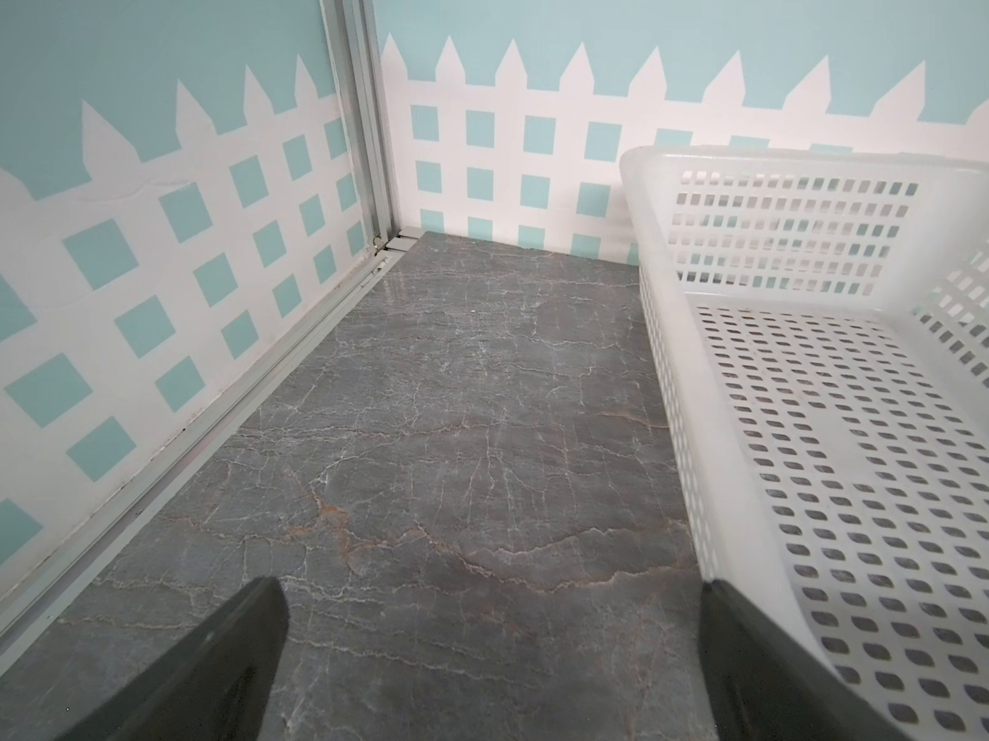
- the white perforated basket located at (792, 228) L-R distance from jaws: 235 mm to the right
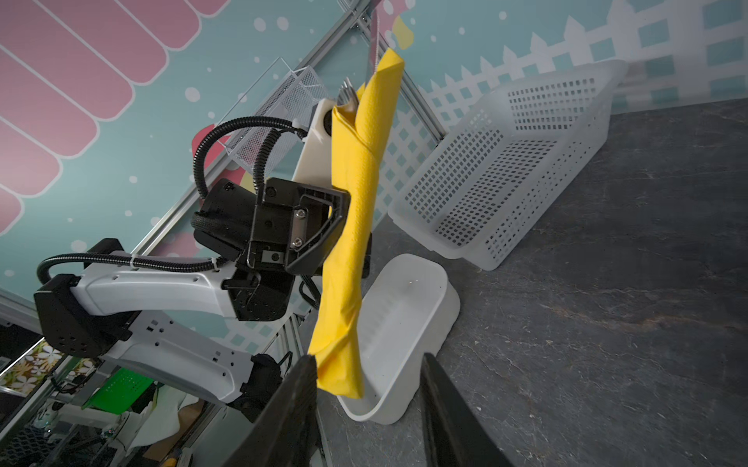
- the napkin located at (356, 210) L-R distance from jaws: 4 mm to the left
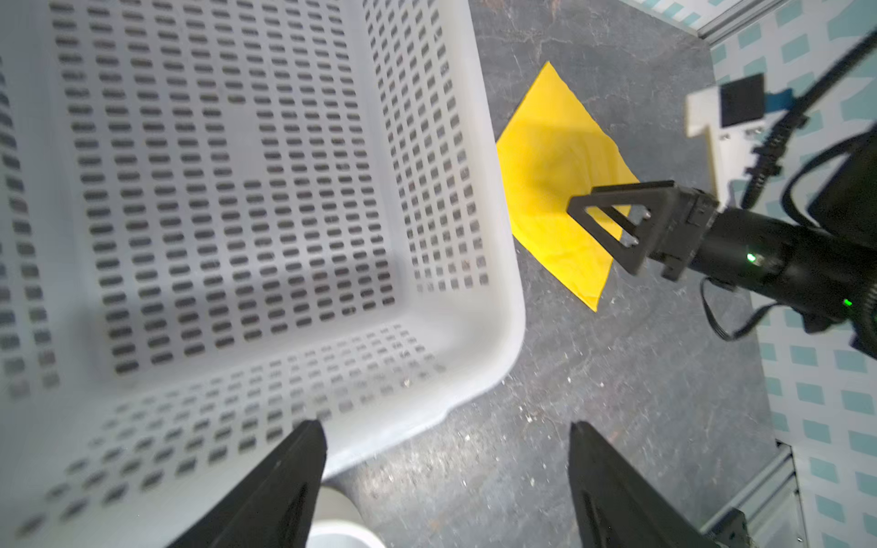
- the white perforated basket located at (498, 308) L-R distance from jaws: 35 mm to the right
